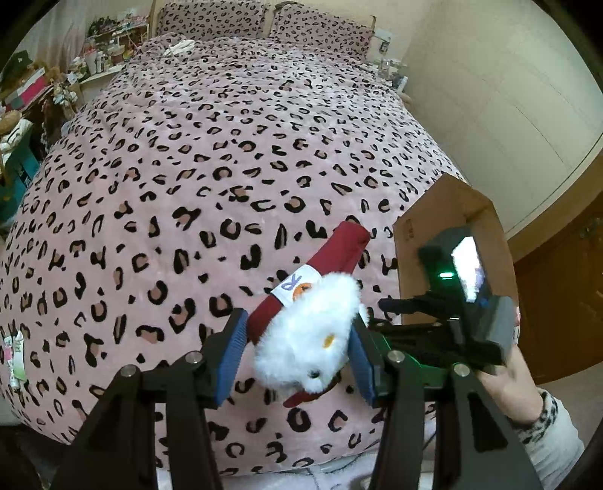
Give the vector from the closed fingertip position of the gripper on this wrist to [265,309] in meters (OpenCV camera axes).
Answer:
(-0.014, -0.008, -0.025)

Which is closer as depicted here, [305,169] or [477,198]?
[477,198]

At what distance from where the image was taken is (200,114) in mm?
466

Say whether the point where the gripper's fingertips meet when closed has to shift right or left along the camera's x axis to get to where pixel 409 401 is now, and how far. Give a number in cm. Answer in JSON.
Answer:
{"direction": "right", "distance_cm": 3.4}

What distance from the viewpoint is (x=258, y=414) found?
238mm

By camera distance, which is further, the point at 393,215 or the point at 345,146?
the point at 345,146

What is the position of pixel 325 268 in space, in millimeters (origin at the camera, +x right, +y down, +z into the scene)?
(15, 8, 116)

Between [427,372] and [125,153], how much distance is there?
1.834ft

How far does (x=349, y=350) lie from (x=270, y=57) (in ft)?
4.013

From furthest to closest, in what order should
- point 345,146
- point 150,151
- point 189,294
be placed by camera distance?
point 345,146 > point 150,151 > point 189,294

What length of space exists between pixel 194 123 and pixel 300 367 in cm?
55.6

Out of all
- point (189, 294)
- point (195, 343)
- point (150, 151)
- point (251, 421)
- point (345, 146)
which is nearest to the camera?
point (251, 421)

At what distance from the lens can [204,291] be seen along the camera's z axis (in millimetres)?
301

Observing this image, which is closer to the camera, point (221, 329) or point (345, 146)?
point (221, 329)

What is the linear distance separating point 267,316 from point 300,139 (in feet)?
1.575

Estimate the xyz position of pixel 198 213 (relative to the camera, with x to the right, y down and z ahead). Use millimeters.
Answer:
(-155, -62, 343)

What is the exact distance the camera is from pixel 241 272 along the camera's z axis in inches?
12.73

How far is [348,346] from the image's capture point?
9.6cm

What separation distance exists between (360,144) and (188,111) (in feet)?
1.489

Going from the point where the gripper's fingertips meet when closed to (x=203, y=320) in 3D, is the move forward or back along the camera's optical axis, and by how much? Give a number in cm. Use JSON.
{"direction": "forward", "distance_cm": 15.3}

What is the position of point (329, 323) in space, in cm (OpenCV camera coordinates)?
(1.4, 3.0, 9.4)

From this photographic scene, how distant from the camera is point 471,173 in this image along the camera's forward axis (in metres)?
1.043

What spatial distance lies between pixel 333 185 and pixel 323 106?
0.372 m

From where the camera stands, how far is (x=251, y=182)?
39.6 cm

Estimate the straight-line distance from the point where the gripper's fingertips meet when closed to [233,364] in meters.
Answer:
0.053

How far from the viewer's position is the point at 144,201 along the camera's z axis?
1.067 ft

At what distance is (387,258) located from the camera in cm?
39.7
